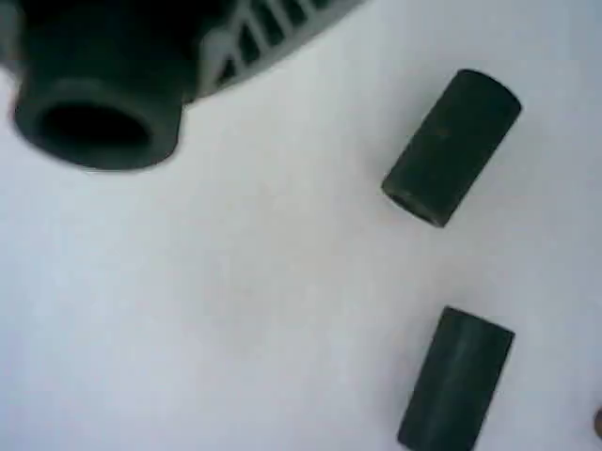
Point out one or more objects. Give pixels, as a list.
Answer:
- black sleeve [94, 107]

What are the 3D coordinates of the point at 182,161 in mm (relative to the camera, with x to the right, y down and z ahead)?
(-72, -36, 237)

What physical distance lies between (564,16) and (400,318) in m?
0.187

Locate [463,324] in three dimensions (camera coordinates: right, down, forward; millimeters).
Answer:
(68, 44, 191)

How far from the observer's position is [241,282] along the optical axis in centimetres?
22.8

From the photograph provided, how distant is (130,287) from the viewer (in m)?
0.232

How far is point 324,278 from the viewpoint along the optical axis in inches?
8.88

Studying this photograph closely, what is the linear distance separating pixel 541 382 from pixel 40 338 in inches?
10.39

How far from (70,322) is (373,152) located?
190 millimetres

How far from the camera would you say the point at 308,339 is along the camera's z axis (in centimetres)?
22.3

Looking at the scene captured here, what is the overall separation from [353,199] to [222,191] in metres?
0.072

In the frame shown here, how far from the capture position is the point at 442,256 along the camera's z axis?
0.223 metres

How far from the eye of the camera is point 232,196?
0.233 meters

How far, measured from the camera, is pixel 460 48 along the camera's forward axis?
233 mm

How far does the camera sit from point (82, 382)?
229 millimetres
